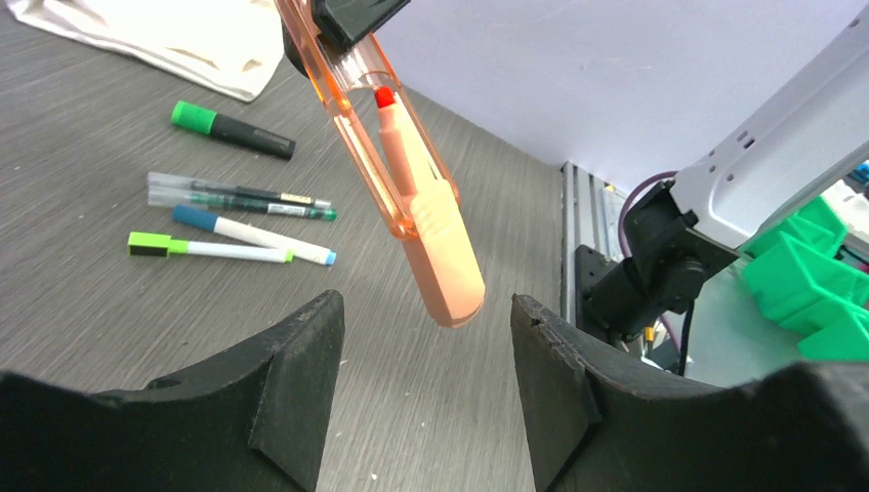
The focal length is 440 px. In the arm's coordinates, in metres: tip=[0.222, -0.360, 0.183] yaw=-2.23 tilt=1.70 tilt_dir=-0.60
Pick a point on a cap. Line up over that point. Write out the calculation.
Cap: pixel (191, 117)
Spot straight below the gripper: (426, 301)
Error right in the picture ≈ -0.174 m
Error up in the picture ≈ 0.264 m
Picture right, in the arm's axes = (cos(yaw), sin(yaw)) = (cos(-2.23), sin(-2.23)) = (-0.612, -0.790)
Picture up, in the arm's axes = (-sin(yaw), cos(yaw)) = (0.790, -0.612)
Move = error right * picture right + error up * picture up = -0.174 * (-0.612, -0.790) + 0.264 * (0.790, -0.612) = (0.315, -0.024) m
Goal = tip + move = (0.222, -0.360) + (0.315, -0.024) = (0.537, -0.384) m
Distance to move = sqrt(0.315^2 + (-0.024)^2) = 0.316 m
Lined up already (within 0.02 m)? 0.316 >= 0.02, so no
